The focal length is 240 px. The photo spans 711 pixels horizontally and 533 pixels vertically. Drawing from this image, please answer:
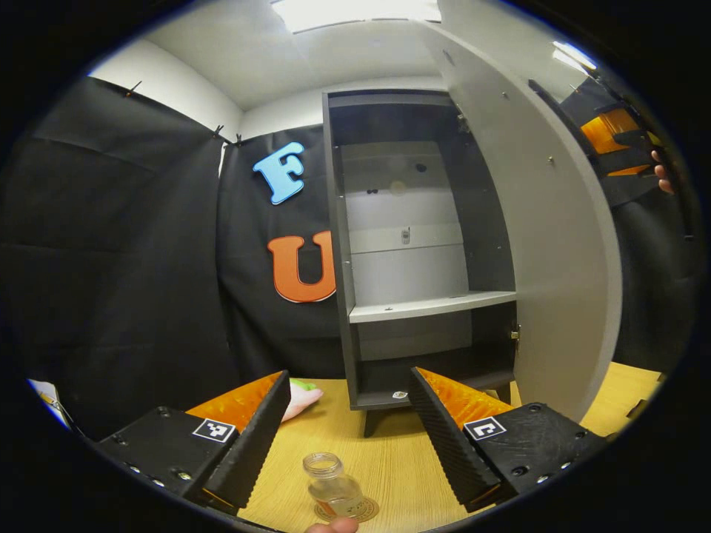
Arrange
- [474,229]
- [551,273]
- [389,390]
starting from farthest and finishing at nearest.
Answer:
[474,229] → [389,390] → [551,273]

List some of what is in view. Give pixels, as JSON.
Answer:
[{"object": "coaster", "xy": [369, 508]}]

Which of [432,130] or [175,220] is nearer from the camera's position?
[432,130]

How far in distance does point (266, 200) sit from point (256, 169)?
0.225m

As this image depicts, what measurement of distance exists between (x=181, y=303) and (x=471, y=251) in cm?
103.3

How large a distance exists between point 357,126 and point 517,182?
0.498 m

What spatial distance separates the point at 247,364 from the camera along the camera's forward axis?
2.972 feet

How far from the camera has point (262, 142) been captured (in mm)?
1042

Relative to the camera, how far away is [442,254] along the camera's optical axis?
0.679 meters

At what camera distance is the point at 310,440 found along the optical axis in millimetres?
425

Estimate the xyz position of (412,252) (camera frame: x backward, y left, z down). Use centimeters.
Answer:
(-68.6, -17.0, -4.9)

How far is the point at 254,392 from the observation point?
10.5 centimetres

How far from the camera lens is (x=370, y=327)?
669 millimetres

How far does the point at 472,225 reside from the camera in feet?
1.934

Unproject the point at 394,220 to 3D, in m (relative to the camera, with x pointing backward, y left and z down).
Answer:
(-0.700, -0.118, -0.160)

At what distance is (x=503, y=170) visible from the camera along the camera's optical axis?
0.381m

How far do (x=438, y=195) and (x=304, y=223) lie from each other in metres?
0.543

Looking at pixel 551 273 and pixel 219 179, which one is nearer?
pixel 551 273
